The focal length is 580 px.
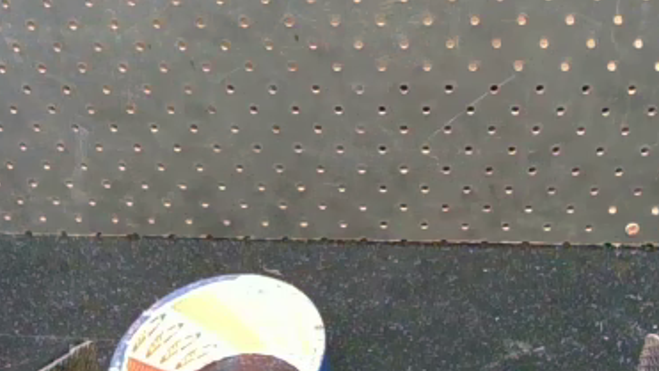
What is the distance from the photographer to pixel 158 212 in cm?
39.6

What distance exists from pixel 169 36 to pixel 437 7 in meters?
0.153

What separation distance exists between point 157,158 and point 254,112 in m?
0.075

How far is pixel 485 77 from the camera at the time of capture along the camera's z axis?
0.318 m

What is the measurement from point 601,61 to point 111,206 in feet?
1.045

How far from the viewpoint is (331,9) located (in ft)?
1.033

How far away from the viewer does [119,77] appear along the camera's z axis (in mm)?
356

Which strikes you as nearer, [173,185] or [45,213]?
[173,185]

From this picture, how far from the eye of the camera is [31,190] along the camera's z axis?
0.403 metres

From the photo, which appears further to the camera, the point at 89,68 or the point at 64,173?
the point at 64,173

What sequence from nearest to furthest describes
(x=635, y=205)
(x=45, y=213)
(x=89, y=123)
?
(x=635, y=205) < (x=89, y=123) < (x=45, y=213)

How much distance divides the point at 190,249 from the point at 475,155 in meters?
0.193

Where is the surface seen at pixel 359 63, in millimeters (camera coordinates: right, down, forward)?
(18, -69, 326)

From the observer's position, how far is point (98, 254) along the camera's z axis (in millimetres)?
392

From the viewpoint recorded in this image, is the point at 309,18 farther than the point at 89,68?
No

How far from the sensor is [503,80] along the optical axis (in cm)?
31.7

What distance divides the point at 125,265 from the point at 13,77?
0.441ft

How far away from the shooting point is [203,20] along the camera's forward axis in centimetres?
33.0

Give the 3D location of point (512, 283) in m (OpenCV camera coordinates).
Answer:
(0.108, 0.057, 0.337)

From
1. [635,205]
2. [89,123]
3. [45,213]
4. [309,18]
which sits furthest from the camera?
[45,213]

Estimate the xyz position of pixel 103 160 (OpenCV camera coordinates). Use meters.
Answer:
(-0.144, -0.016, 0.384)

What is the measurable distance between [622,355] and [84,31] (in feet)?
1.132

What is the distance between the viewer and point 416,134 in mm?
340
